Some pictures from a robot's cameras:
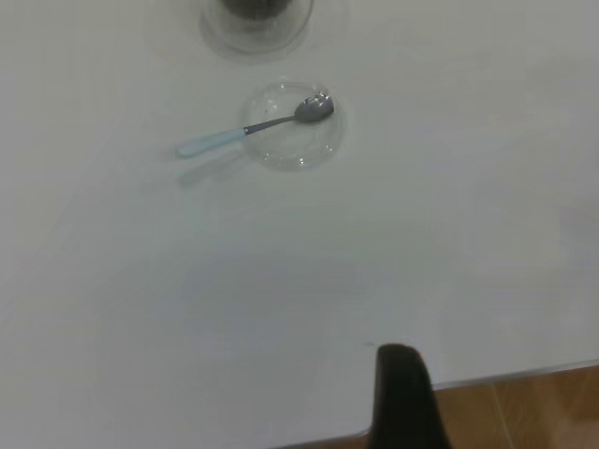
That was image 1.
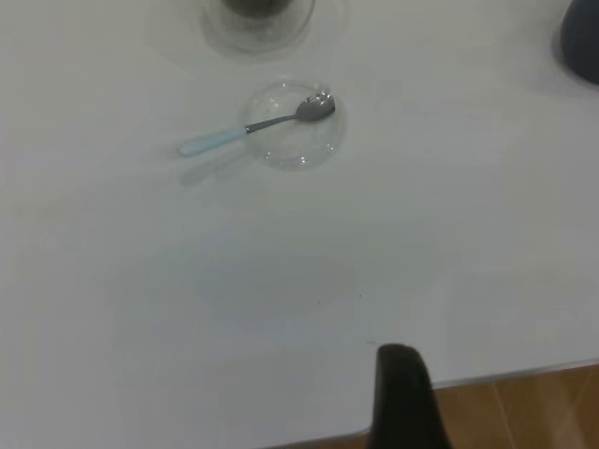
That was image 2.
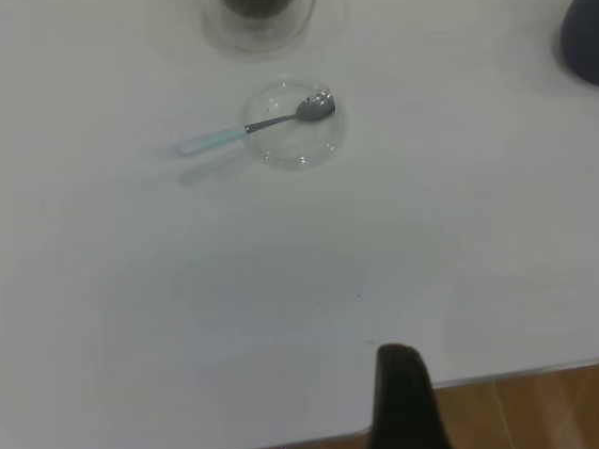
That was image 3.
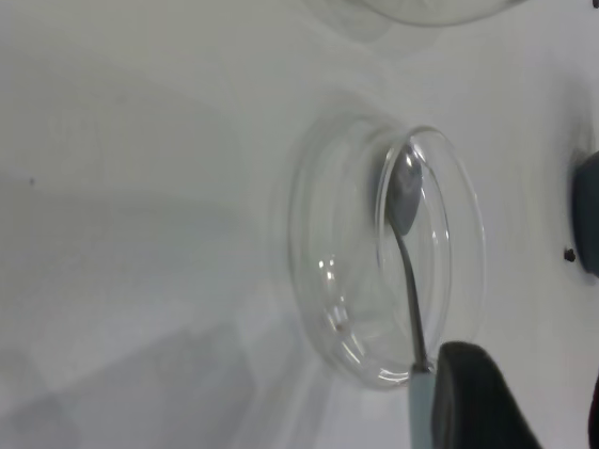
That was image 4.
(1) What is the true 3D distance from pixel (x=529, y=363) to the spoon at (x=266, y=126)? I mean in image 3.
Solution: approximately 28 centimetres
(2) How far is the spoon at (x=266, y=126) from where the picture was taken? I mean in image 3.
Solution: approximately 56 centimetres
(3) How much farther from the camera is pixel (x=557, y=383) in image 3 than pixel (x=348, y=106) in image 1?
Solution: 70 centimetres
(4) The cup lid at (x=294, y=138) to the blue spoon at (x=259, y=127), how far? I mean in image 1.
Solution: approximately 3 centimetres
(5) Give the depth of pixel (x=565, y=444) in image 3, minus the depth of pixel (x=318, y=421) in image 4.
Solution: 102 centimetres
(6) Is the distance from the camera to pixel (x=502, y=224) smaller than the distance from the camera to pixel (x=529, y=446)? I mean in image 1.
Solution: yep
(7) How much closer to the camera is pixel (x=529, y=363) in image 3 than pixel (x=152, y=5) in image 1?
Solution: 15 centimetres
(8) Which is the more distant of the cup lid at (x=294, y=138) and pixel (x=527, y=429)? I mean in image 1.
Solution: pixel (x=527, y=429)
